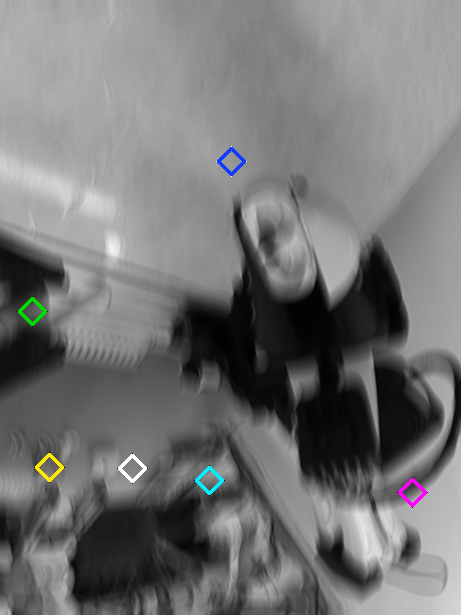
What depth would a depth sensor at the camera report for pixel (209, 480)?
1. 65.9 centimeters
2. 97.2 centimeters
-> 2
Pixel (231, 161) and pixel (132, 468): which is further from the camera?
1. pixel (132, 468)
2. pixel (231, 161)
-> 1
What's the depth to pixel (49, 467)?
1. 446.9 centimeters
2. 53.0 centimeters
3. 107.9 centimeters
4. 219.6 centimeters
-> 2
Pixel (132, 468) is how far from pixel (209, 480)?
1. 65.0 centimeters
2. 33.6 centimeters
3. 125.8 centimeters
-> 2
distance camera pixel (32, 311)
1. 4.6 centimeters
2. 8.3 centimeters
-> 2
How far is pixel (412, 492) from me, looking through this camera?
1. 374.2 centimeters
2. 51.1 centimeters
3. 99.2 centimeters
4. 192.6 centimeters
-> 2
